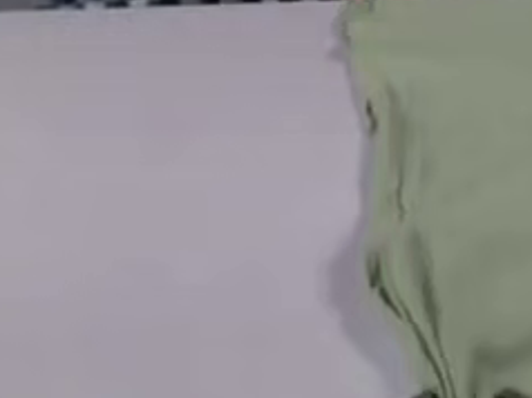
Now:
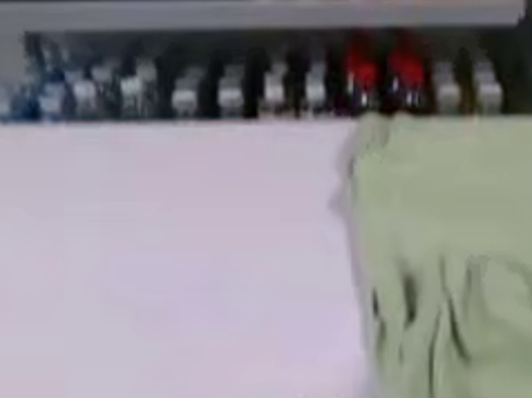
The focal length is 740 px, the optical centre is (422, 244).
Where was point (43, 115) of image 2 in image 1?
hidden
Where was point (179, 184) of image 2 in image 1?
[184, 49]
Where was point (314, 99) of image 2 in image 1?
hidden
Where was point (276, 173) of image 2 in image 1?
[260, 40]
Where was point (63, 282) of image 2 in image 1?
[99, 112]
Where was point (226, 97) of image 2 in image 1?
hidden
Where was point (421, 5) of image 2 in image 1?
out of view
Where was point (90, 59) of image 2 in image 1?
out of view
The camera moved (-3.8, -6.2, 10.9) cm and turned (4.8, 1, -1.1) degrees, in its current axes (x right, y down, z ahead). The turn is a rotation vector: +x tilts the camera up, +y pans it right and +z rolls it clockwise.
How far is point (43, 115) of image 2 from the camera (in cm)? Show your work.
Same point in image 1: hidden, so can't triangulate
Estimated depth ≈ 119.8 cm
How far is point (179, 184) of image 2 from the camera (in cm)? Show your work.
Same point in image 1: (184, 49)
Lens distortion: small
Without the rotation = (184, 49) rotated by (-4.8, -1, 1.1) degrees = (177, 109)
Disparity in y = 109 - 184 = -75 px
Pixels from centre = 109 - 244 = -135 px
Depth = (focal length * move down - pixels from centre * move ahead) / disparity = (740 * (-6.2) - (-135) * 10.9) / (-75) = (-4588 - (-1471.5)) / (-75) = -3116.5 / (-75) = 41.6 cm
